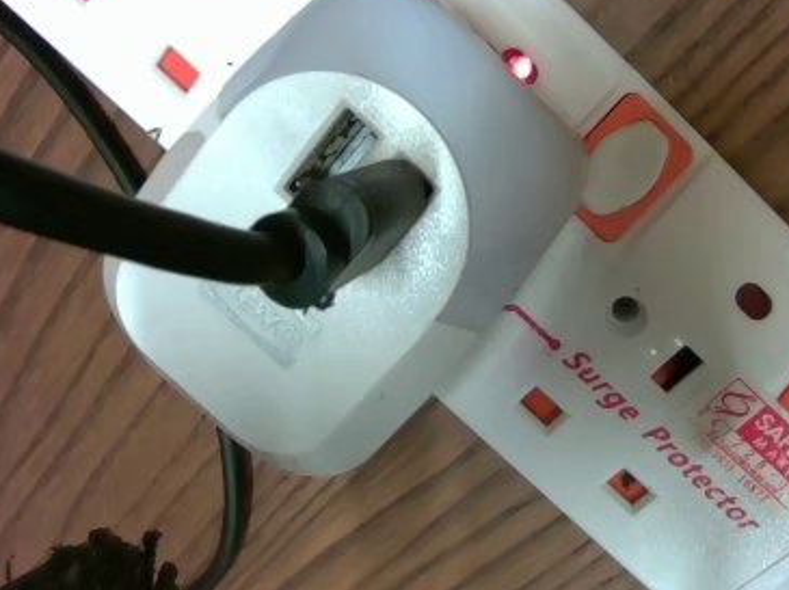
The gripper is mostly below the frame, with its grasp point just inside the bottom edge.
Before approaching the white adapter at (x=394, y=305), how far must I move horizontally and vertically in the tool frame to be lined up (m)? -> left by 0.013 and up by 0.036
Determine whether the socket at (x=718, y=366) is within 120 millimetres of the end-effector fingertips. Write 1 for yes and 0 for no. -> 1
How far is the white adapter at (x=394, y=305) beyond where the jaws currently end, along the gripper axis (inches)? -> 0.4
